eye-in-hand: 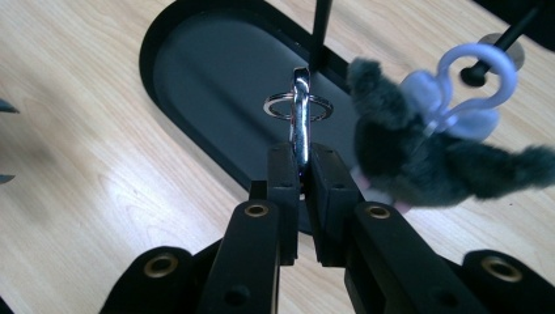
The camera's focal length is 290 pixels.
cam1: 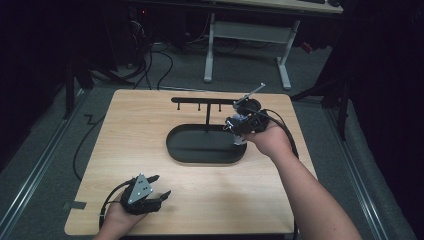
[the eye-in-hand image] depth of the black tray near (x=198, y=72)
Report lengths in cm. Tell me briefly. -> Looks like 30.4 centimetres.
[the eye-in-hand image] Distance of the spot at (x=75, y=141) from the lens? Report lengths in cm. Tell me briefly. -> Close to 29.6 centimetres.
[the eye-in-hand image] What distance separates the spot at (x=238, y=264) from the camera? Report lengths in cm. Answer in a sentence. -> The depth is 5.6 centimetres.
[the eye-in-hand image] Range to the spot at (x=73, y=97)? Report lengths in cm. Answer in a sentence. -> I'd say 30.7 centimetres.
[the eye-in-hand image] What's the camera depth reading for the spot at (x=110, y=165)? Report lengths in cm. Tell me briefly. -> About 28.9 centimetres.
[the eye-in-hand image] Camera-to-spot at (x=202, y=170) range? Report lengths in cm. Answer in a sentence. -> The camera is 28.4 centimetres from the spot at (x=202, y=170).
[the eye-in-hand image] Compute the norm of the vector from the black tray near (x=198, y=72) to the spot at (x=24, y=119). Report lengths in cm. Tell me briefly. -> approx 19.4 centimetres
